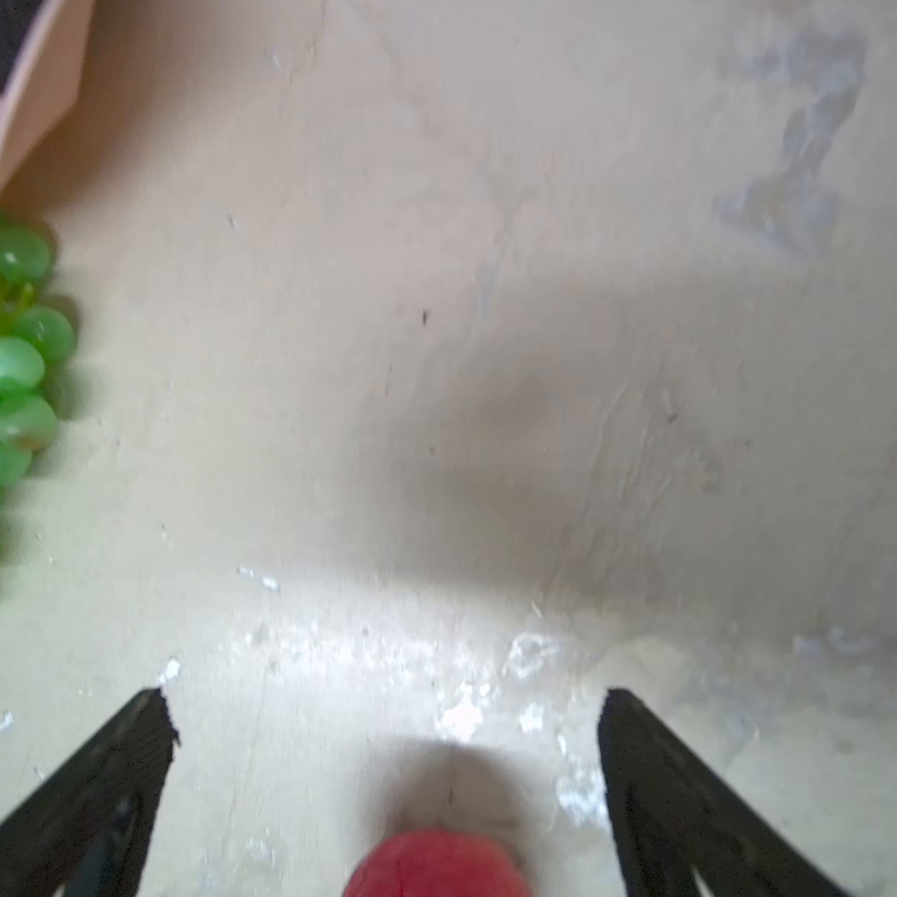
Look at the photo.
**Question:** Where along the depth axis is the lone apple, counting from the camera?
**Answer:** about 0.14 m

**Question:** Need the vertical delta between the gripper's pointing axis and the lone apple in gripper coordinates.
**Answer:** down by 0.07 m

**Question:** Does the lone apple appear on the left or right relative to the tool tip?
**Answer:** right

